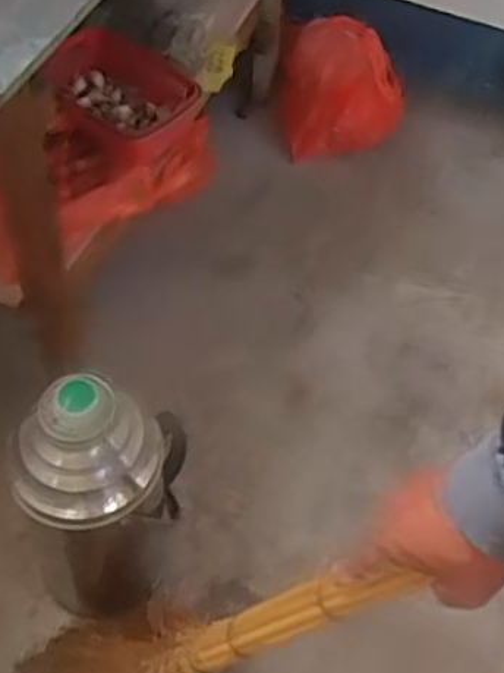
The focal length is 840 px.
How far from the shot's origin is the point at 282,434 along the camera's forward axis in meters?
1.171

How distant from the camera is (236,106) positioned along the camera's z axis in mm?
1500

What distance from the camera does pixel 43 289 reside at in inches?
36.48

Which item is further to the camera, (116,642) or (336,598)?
(116,642)

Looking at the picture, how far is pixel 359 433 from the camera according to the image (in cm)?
119.2

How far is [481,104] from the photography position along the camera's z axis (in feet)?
5.213

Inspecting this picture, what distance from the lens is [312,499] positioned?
1.145 meters

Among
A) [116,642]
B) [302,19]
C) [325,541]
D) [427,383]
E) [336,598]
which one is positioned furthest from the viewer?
[302,19]

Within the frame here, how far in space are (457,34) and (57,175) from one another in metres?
0.875

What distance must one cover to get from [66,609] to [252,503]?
259 mm

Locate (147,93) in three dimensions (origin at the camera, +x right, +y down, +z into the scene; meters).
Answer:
(-0.146, -0.339, 1.159)

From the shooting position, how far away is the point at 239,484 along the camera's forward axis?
114.8 centimetres

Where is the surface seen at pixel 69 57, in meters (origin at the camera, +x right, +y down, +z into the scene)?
(-0.249, -0.380, 1.135)

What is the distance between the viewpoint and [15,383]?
3.661ft

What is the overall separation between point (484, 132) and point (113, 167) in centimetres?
79.1

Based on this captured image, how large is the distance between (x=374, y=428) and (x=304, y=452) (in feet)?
0.358

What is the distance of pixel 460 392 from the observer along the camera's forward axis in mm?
1249

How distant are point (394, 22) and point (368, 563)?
1.202m

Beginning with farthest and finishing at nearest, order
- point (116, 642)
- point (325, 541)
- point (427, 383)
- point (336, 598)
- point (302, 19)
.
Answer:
point (302, 19)
point (427, 383)
point (325, 541)
point (116, 642)
point (336, 598)

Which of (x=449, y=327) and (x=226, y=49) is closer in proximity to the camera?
(x=226, y=49)

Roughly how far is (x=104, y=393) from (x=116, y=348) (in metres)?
0.353

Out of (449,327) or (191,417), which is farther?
(449,327)

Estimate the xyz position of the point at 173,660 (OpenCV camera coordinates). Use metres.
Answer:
(-0.075, 0.310, 0.851)
